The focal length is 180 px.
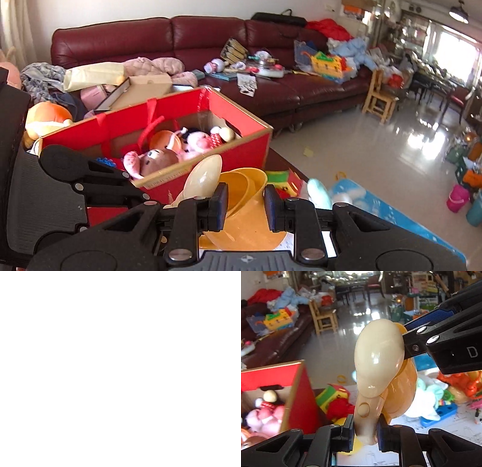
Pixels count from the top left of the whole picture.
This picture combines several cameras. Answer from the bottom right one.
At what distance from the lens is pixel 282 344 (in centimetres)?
172.1

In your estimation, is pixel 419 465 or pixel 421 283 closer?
pixel 419 465

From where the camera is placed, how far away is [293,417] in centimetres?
32.5

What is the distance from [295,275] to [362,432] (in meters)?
5.229

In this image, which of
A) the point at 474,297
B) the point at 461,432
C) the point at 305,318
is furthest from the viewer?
the point at 305,318

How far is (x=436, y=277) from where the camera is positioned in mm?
2047

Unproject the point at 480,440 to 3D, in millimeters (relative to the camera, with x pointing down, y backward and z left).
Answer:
(199, -389, -337)

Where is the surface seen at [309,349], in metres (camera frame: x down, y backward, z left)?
(-0.285, -2.462, 0.743)

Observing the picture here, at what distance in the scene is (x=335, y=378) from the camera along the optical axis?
1.729 meters

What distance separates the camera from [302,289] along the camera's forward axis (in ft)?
10.150

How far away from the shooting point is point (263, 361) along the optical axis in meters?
1.347

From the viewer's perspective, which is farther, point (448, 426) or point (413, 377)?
point (448, 426)

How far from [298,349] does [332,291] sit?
175.8 cm

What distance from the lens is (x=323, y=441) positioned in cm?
8.2

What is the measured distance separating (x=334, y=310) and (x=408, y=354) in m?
2.961

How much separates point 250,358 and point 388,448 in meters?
1.576

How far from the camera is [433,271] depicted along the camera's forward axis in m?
2.848
